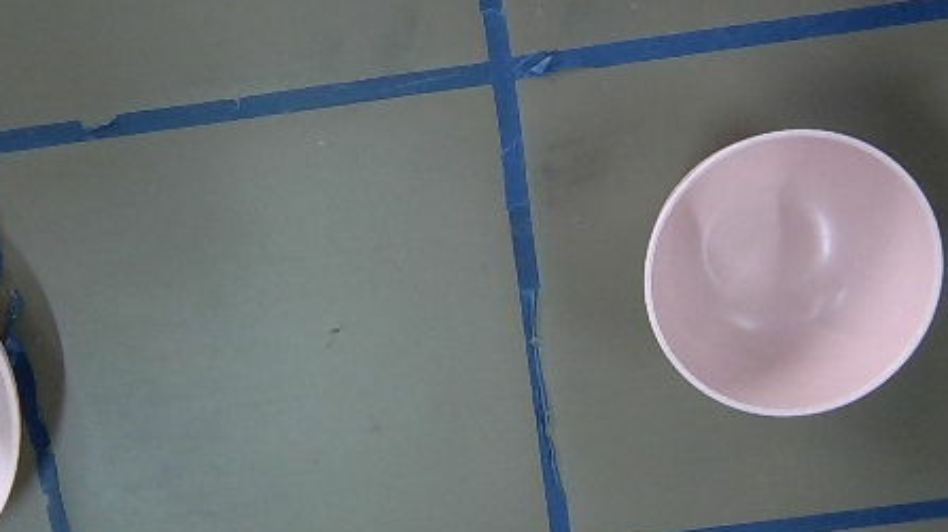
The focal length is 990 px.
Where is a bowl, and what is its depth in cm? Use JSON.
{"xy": [796, 253], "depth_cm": 44.2}
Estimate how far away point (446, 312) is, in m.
0.455
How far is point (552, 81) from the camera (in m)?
0.432
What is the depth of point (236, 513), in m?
0.478
